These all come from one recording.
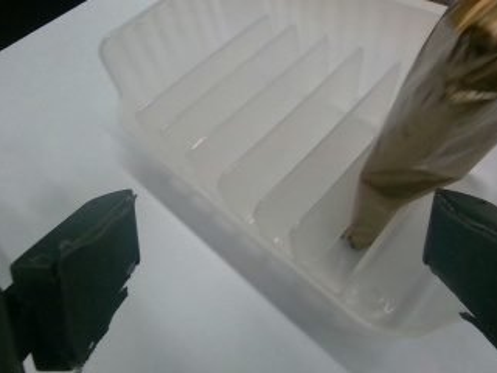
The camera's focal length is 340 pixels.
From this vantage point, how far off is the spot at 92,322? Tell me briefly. Looks like 71 millimetres.
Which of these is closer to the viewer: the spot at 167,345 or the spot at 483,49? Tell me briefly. The spot at 483,49, I think.
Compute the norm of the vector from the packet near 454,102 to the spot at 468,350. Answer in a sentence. They're about 144 millimetres apart.
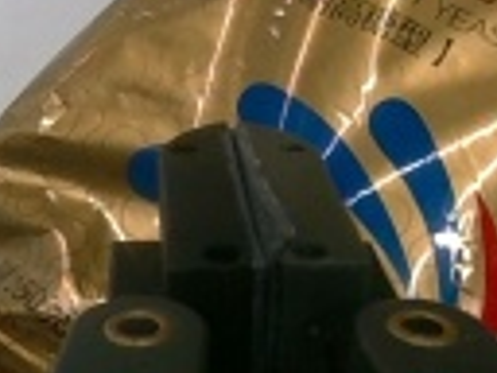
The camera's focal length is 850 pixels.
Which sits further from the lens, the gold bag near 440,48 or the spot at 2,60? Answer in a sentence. The spot at 2,60 is farther.
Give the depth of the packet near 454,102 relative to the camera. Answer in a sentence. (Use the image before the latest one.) I'd estimate 85 millimetres.
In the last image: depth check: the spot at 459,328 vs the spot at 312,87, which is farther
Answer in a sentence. That would be the spot at 312,87.
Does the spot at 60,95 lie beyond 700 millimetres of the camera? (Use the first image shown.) no
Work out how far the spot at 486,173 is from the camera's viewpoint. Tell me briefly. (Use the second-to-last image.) Around 217 millimetres.
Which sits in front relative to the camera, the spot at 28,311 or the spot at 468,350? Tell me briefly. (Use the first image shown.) The spot at 28,311.
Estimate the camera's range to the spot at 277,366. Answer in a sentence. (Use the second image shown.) I'd say 79 millimetres.
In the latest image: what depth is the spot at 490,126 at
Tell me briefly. Approximately 101 millimetres.
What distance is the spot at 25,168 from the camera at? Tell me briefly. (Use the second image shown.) Roughly 106 millimetres from the viewpoint.
